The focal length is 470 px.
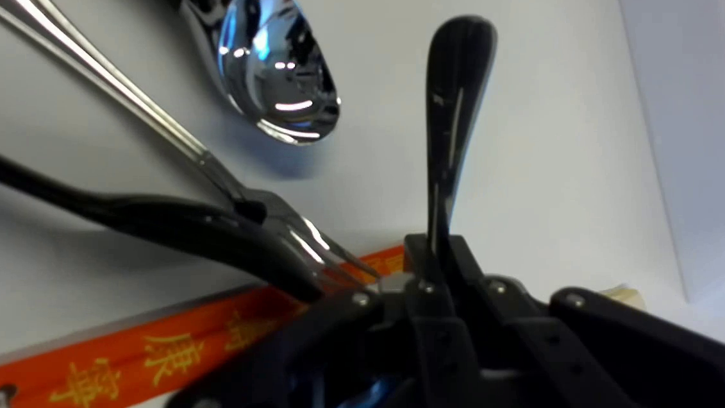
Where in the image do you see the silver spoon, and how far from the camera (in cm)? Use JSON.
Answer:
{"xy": [459, 77], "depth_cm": 14.0}

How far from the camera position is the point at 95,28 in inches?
6.58

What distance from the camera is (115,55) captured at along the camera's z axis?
0.170m

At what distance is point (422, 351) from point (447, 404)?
0.69 inches

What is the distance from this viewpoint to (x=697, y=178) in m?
0.383

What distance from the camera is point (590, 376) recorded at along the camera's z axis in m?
0.087

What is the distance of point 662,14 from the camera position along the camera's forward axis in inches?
14.81

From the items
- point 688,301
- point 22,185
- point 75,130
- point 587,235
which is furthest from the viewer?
point 688,301

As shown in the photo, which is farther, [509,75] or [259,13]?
[509,75]

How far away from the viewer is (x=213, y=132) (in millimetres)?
187

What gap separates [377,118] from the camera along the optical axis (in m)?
0.229

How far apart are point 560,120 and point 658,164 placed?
0.355 ft

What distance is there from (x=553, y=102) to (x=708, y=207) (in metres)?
0.192

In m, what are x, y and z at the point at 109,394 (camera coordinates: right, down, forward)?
(-0.088, 0.066, 0.159)

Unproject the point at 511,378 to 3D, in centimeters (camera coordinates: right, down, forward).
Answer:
(3.0, 3.6, 9.6)

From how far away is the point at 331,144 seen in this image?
0.703 ft

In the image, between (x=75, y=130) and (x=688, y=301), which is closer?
(x=75, y=130)

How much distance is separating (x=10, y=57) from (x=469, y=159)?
20.5 cm
